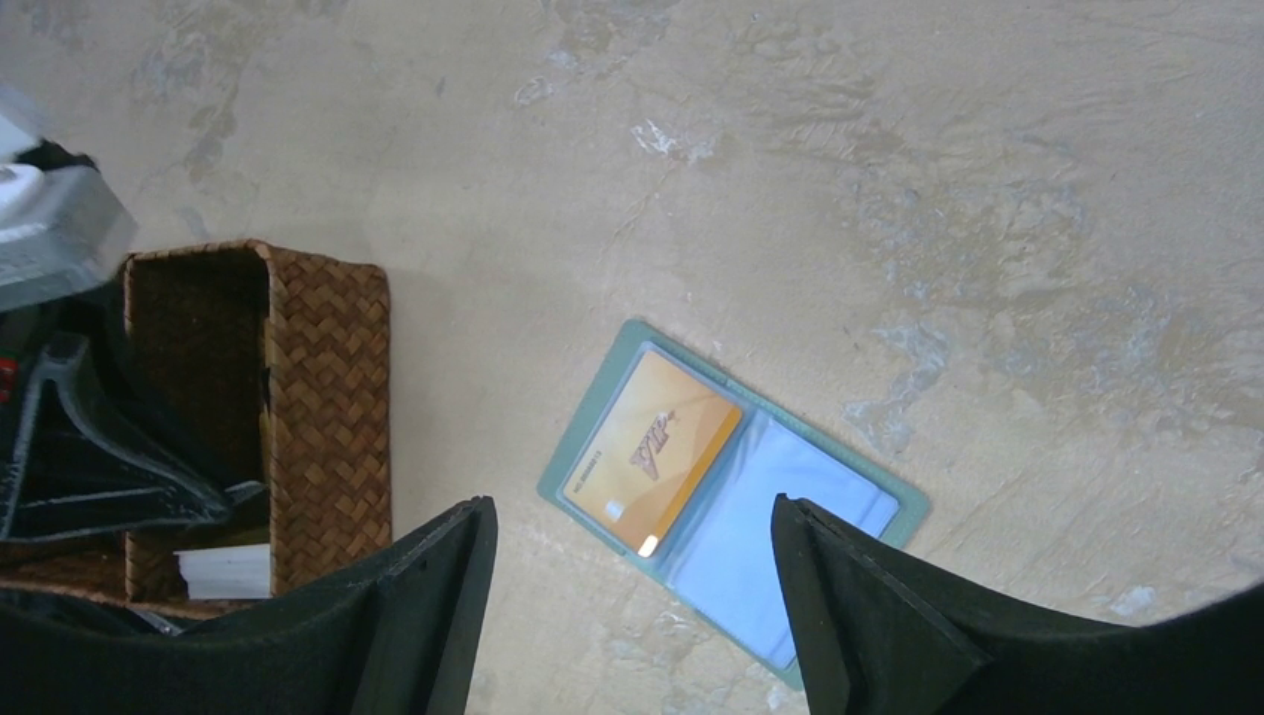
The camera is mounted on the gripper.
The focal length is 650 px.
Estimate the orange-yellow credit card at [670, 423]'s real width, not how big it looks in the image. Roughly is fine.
Close to 6 cm.
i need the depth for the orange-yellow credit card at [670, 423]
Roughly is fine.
Somewhere near 31 cm.
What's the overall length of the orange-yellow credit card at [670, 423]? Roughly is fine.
9 cm, roughly.
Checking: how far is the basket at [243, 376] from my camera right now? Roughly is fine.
Depth: 41 cm.
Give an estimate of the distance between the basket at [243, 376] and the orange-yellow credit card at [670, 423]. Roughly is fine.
They're about 28 cm apart.
